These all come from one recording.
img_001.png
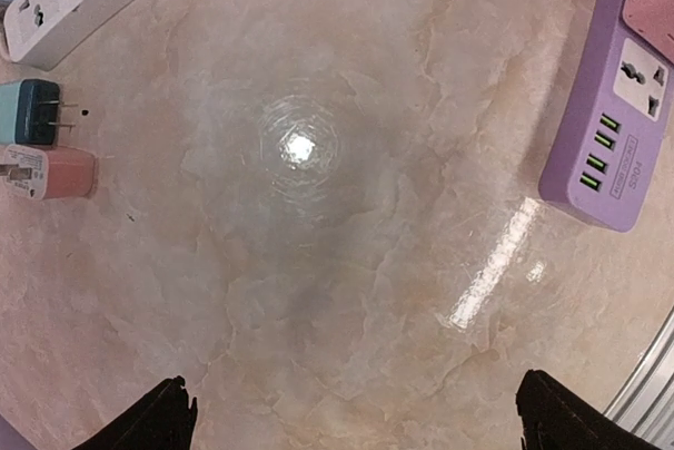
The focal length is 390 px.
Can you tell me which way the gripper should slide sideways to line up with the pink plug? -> left
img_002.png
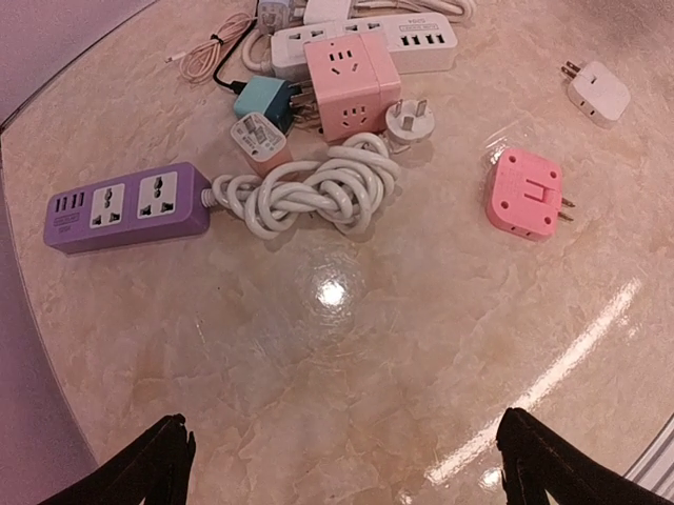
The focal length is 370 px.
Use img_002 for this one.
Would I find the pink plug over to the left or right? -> right
